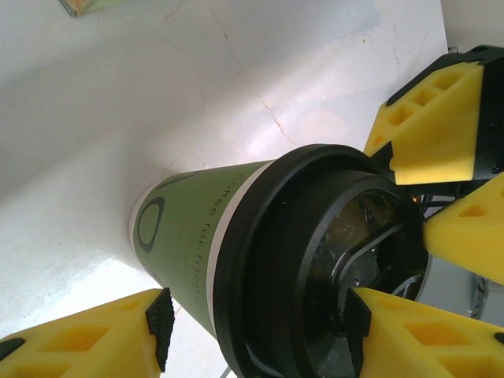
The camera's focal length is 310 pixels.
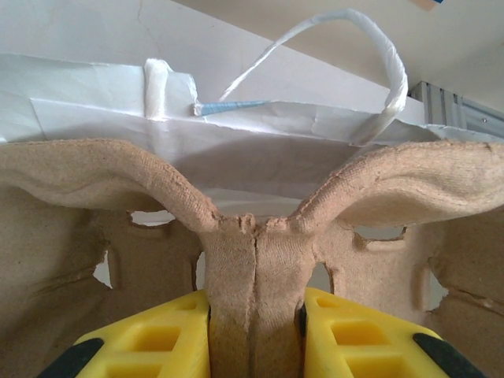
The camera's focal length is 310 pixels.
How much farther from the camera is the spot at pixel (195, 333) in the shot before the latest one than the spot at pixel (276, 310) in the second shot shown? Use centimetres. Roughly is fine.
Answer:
13 cm.
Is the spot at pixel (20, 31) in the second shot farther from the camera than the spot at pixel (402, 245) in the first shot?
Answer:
Yes.
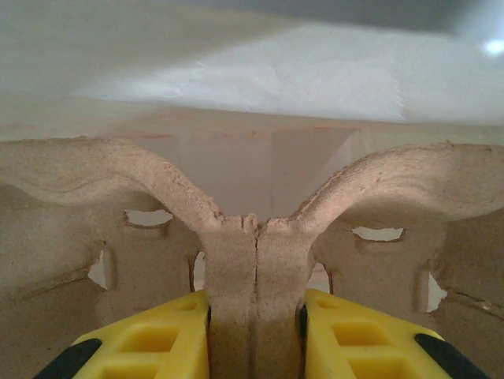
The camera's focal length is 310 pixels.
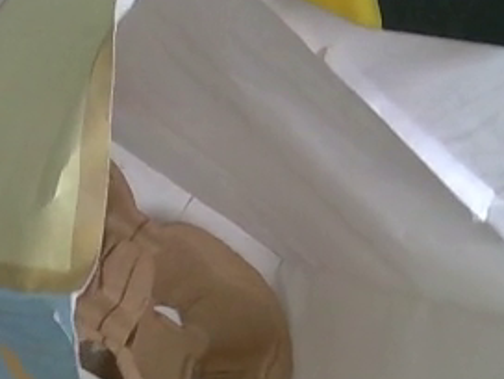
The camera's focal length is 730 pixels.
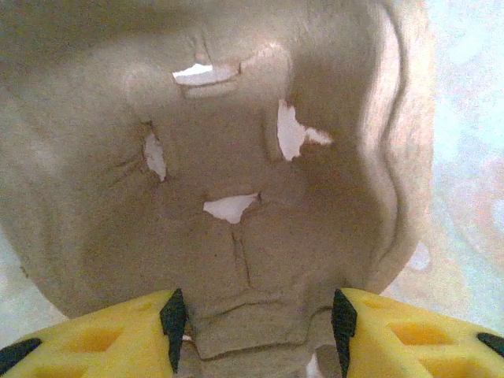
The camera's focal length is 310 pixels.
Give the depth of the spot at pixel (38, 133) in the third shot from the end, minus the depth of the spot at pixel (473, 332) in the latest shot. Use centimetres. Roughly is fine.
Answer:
17 cm.
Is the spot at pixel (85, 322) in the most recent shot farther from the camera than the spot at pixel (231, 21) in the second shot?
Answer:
No.
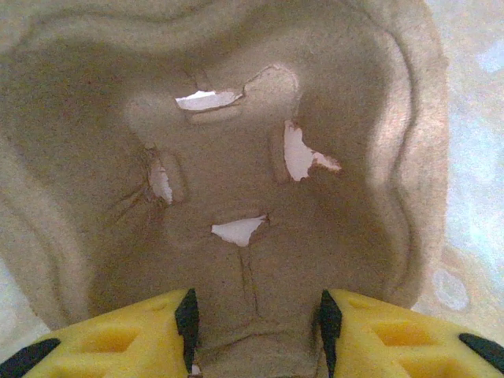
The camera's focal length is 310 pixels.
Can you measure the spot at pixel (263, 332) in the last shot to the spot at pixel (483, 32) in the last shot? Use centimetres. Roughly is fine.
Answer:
19 cm.
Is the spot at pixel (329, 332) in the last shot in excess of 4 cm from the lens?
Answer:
Yes.
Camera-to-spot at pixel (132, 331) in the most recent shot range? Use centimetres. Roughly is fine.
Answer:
7 cm.
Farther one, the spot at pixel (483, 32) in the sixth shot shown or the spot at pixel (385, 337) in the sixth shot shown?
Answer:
The spot at pixel (483, 32) in the sixth shot shown.
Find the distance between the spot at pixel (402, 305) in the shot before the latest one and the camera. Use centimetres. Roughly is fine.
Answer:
8 cm.
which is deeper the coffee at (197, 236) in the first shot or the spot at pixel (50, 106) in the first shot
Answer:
The spot at pixel (50, 106) in the first shot.
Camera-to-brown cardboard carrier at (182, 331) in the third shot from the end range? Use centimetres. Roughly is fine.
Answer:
43 cm.
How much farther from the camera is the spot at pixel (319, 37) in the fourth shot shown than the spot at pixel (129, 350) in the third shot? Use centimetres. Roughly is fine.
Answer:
12 cm.
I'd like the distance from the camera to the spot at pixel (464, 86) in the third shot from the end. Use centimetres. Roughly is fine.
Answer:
19 cm.
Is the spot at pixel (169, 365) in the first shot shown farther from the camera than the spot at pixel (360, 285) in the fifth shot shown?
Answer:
Yes.
